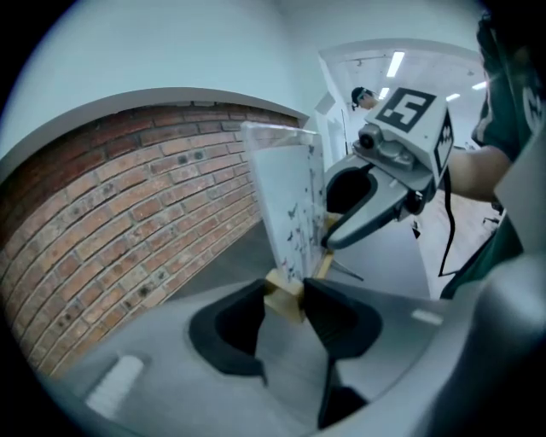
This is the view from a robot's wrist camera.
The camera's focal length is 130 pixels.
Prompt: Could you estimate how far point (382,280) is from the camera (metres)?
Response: 0.294 m

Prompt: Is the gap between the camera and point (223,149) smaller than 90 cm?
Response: yes

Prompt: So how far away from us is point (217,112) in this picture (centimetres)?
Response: 49.0 cm

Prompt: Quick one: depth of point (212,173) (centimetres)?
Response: 53.4 cm

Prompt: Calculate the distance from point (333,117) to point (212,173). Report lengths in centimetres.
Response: 220.3 cm

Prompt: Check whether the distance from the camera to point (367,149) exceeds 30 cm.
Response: no

